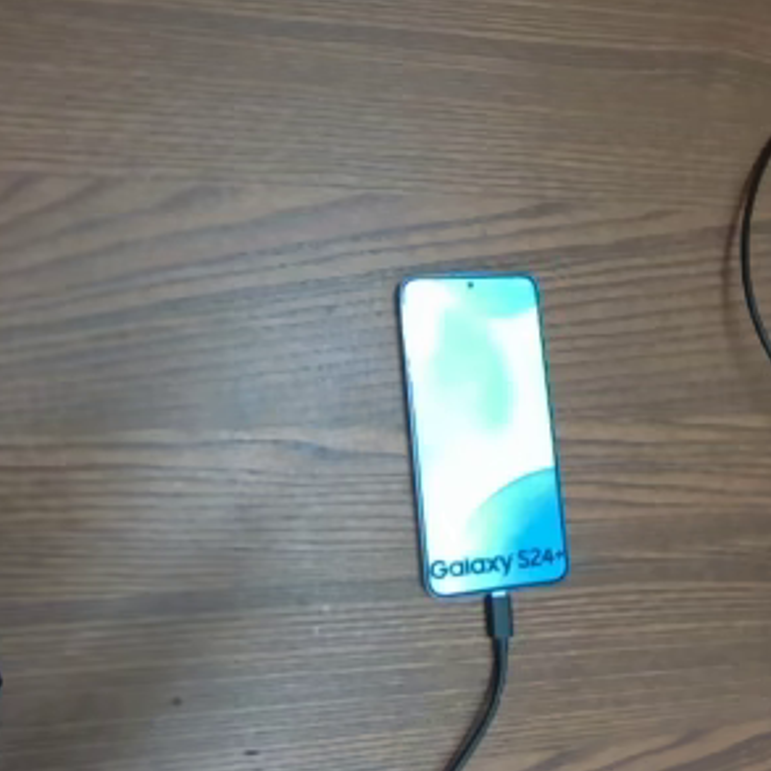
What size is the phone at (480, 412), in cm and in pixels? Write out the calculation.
Actual span ≈ 15.7 cm
Edges: (468, 275), (497, 589)
Span in the image = √((497 - 468)² + (589 - 275)²) = 315 px
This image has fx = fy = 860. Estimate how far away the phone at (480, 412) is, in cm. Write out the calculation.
Distance = focal length · actual span / span in the image = 860 · 15.7 / 315 = 42.9 cm
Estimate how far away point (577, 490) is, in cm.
44.7
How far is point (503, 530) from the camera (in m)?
0.423
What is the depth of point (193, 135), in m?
0.418
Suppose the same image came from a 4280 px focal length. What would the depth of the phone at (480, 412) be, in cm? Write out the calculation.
Distance = focal length · actual span / span in the image = 4280 · 15.7 / 315 = 213.3 cm
